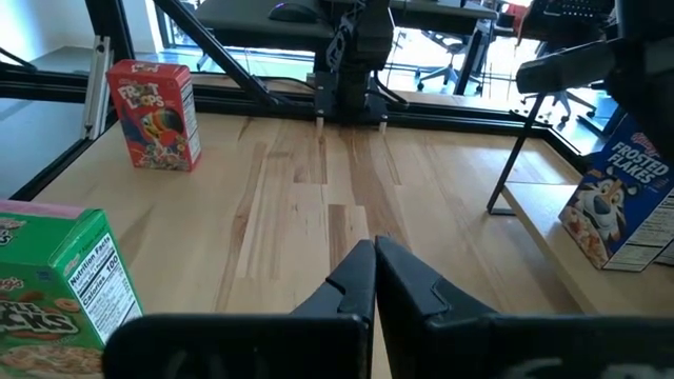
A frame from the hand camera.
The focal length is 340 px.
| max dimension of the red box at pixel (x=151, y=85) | 125 millimetres |
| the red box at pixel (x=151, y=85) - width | 81 millimetres |
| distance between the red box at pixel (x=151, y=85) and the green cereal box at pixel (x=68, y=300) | 261 millimetres |
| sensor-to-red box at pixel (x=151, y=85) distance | 364 millimetres |
